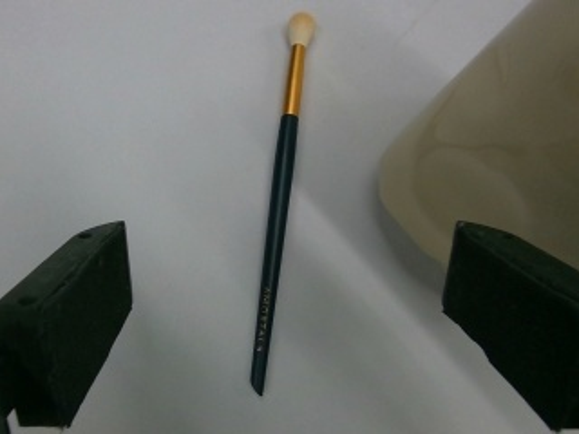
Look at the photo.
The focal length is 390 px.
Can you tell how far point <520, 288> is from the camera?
The camera is 7.7 cm from point <520, 288>.
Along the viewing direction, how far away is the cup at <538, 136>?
It's about 8.9 cm away.
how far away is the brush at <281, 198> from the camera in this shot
Looks like 15.7 cm.
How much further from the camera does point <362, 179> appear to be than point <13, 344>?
Roughly 11.0 cm.
